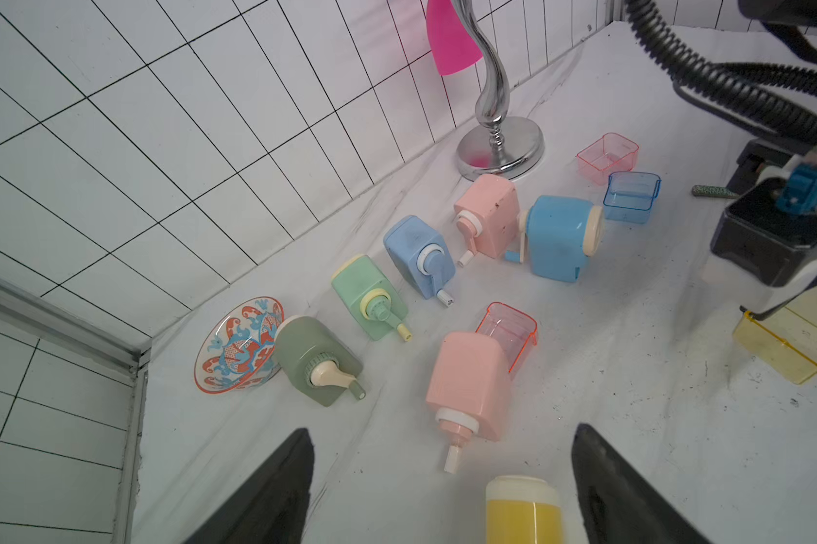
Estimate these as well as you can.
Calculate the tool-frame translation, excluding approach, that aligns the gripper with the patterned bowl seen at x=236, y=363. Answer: Left: 25.1 cm, down: 22.3 cm.
